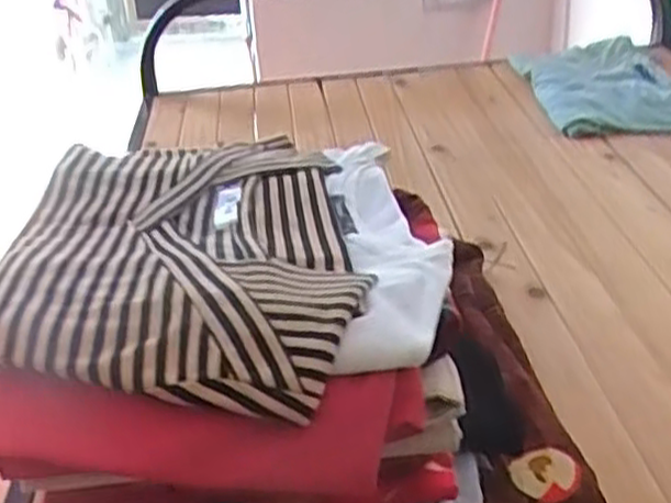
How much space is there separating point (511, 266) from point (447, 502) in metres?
0.36

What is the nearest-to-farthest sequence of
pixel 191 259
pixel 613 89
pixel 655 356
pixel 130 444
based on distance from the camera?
pixel 130 444
pixel 191 259
pixel 655 356
pixel 613 89

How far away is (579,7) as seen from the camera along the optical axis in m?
1.89

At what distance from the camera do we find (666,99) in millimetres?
1074

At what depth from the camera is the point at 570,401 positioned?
577 mm

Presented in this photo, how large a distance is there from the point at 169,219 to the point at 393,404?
21.5 cm

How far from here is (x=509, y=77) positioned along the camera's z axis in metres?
1.23

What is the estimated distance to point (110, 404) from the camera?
37.4cm

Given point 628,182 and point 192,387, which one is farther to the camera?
point 628,182

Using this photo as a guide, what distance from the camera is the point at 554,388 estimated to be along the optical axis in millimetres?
586

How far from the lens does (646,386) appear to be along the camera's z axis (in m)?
0.61

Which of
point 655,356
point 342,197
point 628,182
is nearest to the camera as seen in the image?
point 342,197

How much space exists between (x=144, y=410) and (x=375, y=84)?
99.1cm

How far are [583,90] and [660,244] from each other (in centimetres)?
40.1

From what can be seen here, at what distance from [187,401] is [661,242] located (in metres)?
0.57

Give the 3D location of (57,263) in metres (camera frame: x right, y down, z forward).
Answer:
(-0.156, 0.006, 0.461)

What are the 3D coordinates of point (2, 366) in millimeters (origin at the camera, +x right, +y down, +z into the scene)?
(-157, 54, 385)

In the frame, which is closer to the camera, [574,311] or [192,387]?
[192,387]

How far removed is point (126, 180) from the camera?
58.9 centimetres

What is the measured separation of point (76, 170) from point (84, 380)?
0.772 ft

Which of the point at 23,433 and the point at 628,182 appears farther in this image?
the point at 628,182

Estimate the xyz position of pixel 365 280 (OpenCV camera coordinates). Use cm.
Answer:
(1.5, 1.5, 42.8)

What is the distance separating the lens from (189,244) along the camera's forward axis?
489 millimetres
